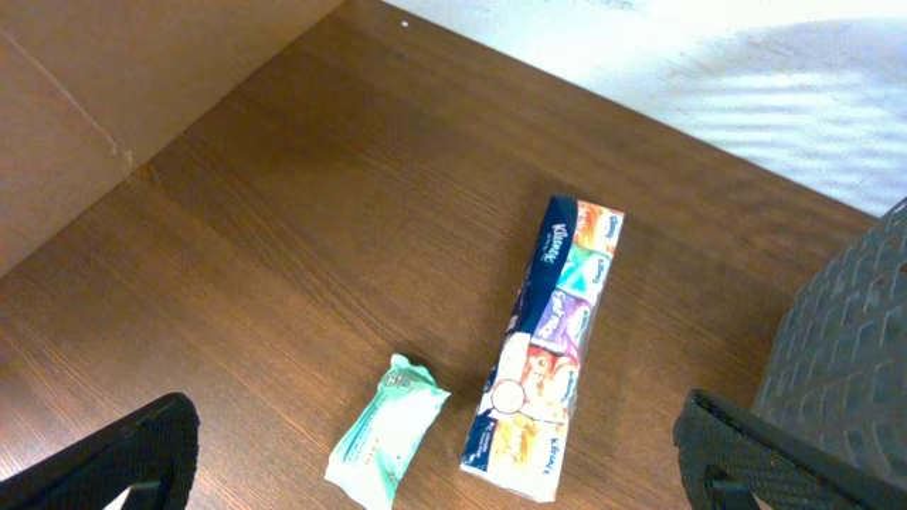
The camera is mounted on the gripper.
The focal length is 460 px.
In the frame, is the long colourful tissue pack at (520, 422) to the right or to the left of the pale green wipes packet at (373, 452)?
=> right
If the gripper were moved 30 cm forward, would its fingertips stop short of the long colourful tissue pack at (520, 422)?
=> no
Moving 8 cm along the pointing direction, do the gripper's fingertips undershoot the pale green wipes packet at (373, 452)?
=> yes
